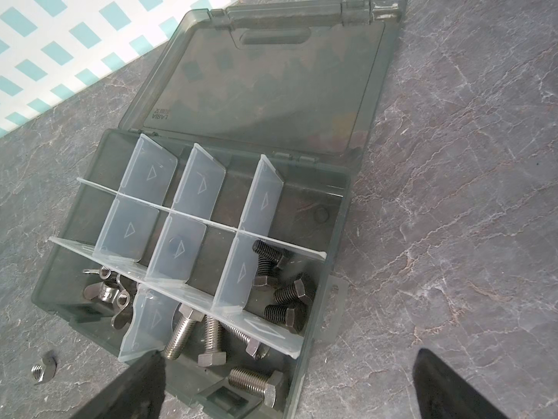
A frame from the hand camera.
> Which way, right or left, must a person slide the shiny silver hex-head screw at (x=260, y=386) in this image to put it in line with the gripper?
right
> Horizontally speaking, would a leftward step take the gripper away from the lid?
No
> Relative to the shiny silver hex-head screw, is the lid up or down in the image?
up
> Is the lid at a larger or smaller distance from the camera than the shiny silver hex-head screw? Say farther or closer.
farther
